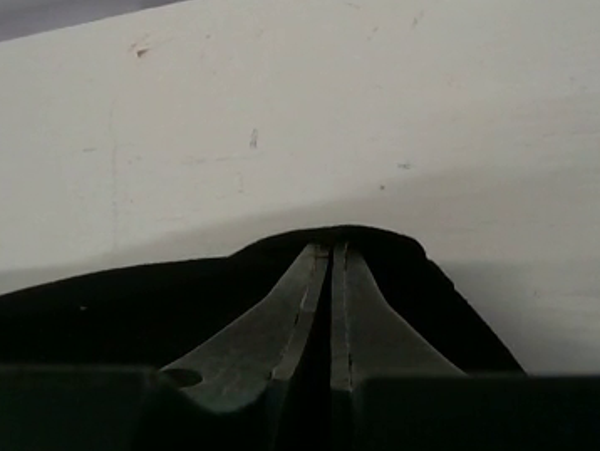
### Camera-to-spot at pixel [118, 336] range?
10.3 inches

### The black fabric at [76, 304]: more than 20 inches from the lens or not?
no

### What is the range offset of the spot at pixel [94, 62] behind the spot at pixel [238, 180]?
2.3 inches

